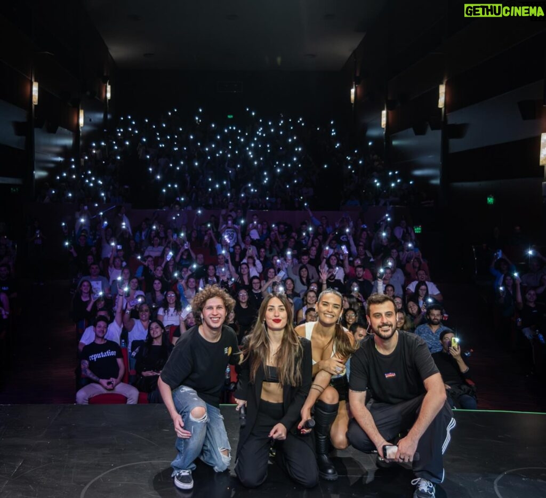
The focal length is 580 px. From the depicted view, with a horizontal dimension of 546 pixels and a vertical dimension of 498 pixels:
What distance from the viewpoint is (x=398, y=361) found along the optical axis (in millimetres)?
3367

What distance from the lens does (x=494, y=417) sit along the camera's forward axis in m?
4.43

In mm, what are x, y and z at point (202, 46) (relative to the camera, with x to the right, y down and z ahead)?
(-2172, -6237, 17750)

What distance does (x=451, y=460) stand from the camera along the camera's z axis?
3.68 metres

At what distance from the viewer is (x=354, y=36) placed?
17000mm

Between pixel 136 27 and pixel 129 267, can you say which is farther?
pixel 136 27

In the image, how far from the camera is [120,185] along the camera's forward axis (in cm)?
1310

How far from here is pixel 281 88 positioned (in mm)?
20906

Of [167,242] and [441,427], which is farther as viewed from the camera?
[167,242]

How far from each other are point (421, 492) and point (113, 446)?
1.97m

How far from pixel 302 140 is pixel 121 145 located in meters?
4.96

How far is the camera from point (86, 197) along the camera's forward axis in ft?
38.0

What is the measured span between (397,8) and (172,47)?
7.41 meters

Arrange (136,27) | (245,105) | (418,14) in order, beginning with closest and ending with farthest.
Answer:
(418,14) < (136,27) < (245,105)

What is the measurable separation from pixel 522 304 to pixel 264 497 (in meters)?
4.96

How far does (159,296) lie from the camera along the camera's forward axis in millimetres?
6844

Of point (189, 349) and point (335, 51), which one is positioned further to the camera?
point (335, 51)

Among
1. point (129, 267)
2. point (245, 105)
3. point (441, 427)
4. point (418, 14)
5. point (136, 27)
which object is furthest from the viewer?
point (245, 105)

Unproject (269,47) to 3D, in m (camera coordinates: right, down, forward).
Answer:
(-0.12, -6.22, 17.78)

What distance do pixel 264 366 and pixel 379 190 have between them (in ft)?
33.5

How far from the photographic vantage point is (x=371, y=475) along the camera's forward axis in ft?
11.5

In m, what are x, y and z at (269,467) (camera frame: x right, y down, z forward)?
(-0.02, 1.35, 3.57)

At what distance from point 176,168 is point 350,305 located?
26.9ft
